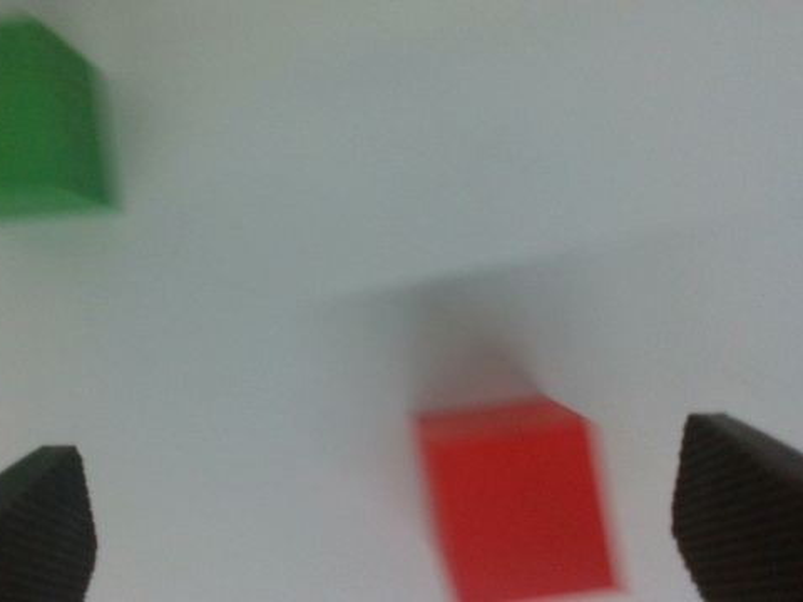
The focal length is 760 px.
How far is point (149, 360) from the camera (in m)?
0.263
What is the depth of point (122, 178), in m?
0.263
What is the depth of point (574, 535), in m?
0.206
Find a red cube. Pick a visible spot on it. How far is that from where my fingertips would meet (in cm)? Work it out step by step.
Where the fingertips would meet: pixel (381, 486), depth ≈ 11.9 cm
Red cube: pixel (507, 452), depth ≈ 21.0 cm
Ahead = object depth - fingertip depth = 21.0 - 11.9 = 9.1 cm
Right of the fingertips ≈ 3.8 cm
Down from the fingertips ≈ 1.2 cm
Straight-line distance = sqrt(ahead^2 + right^2 + down^2) = sqrt(9.1^2 + 3.8^2 + 1.2^2) = 9.9 cm
